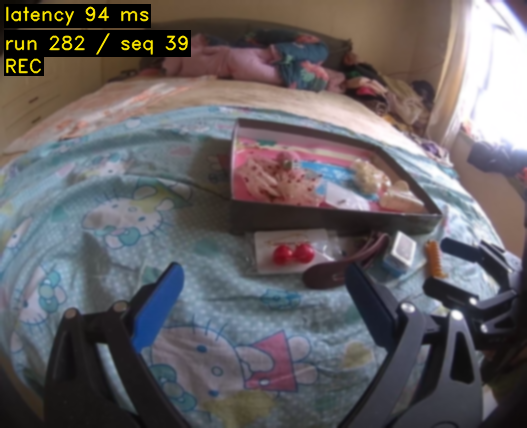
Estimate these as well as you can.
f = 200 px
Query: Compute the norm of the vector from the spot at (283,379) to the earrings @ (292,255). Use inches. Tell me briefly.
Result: My estimate is 3.9 in.
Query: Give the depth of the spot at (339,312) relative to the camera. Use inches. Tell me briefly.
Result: The spot at (339,312) sits about 5.4 in away.
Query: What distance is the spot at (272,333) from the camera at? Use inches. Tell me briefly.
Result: 4.9 in.
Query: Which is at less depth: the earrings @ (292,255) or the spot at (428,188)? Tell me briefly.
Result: Pretty sure it's the earrings @ (292,255).
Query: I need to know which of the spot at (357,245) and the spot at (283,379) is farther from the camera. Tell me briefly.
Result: The spot at (357,245), I'd say.
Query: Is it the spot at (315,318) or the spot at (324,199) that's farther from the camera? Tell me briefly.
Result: It's the spot at (324,199).
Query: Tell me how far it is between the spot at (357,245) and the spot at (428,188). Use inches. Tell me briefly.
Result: About 11.6 in.
